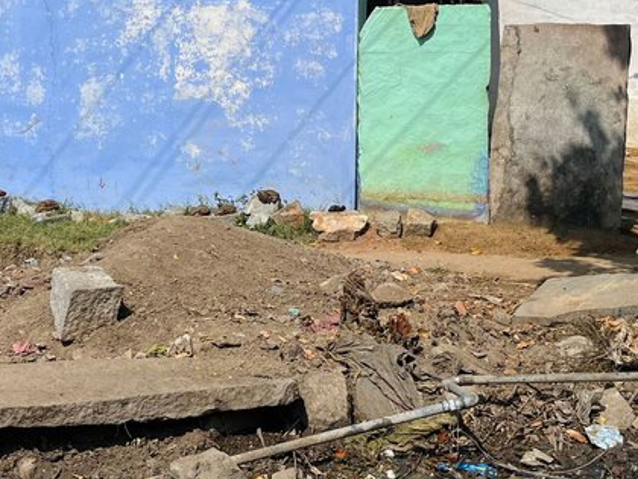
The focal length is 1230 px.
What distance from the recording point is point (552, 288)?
8.66m

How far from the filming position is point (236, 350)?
7.16m

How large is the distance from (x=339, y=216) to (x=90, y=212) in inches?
111

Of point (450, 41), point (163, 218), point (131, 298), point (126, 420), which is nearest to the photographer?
point (126, 420)

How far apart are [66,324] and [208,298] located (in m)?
0.99

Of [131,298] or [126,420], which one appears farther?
[131,298]

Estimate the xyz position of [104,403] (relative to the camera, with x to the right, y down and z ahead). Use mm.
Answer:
(-1012, 777, 5898)

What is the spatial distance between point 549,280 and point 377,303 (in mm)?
1659

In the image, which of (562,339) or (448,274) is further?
(448,274)

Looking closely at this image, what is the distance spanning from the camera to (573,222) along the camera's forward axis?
11.4 meters

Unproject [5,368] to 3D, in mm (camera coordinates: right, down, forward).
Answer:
(-1616, 671, 6507)

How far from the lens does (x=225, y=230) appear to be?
890 cm

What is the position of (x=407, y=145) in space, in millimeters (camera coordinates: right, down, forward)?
(879, -929, 12174)

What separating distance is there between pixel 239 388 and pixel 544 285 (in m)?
3.29

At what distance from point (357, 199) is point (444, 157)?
1.05 meters

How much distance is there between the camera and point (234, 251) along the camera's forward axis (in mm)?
8593

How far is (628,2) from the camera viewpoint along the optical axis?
17992 millimetres

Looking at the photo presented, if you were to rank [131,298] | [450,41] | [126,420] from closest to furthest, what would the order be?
[126,420] → [131,298] → [450,41]

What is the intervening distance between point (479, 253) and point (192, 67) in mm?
3716

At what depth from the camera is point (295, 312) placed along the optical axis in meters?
7.85

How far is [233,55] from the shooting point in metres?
12.6

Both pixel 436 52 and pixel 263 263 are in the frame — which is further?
pixel 436 52

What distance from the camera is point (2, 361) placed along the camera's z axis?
7046mm
